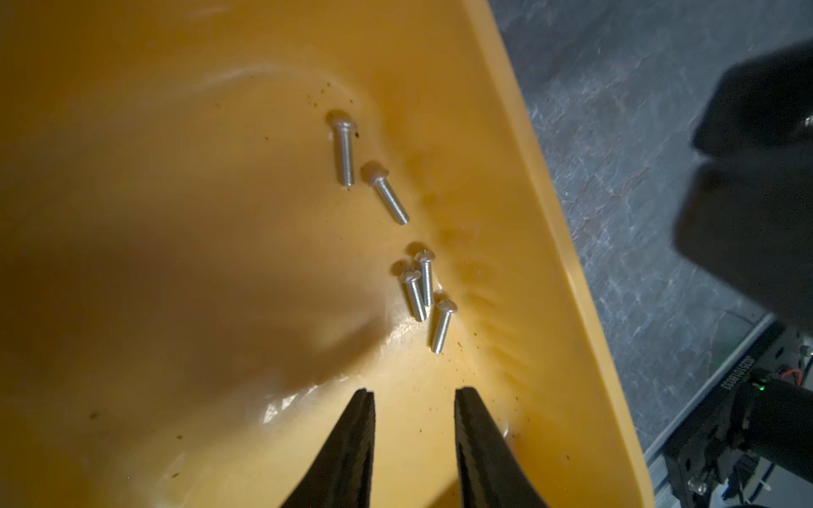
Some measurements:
the screw seen at (x=447, y=307) lateral side ... right
viewer distance to the screw seen at (x=447, y=307) ... 13.6 cm
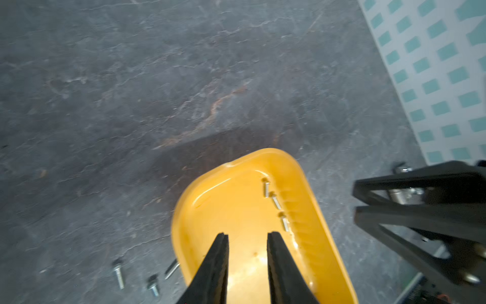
the screw seen at (x=117, y=268) lateral side ... left
viewer distance to the screw seen at (x=117, y=268) ... 18.7 cm
